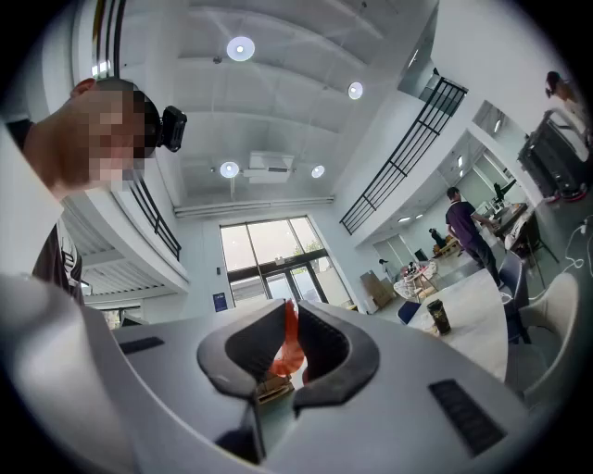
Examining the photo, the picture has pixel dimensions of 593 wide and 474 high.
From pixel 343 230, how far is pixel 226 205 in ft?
14.092

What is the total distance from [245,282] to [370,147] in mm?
5672

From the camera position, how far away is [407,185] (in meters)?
3.116

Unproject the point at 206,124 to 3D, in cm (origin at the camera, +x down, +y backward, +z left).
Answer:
(-252.9, -241.2, 205.9)

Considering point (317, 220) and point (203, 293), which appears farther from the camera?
point (317, 220)

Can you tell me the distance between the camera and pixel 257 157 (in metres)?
3.511

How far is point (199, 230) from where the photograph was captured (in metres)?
3.687

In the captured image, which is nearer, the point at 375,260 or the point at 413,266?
the point at 413,266

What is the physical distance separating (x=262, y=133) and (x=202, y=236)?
3.313 metres

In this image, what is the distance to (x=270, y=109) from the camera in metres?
2.713

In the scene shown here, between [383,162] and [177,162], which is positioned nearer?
[177,162]

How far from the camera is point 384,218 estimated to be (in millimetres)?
3920

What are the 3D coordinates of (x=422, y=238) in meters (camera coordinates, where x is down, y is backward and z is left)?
(0.241, -5.048, -5.867)

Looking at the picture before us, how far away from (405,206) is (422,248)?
3018 millimetres

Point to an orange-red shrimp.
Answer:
[288,349]

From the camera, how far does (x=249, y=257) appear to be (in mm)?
3990

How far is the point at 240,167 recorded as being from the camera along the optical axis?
3.675 meters

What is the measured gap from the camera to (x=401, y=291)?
1.981m
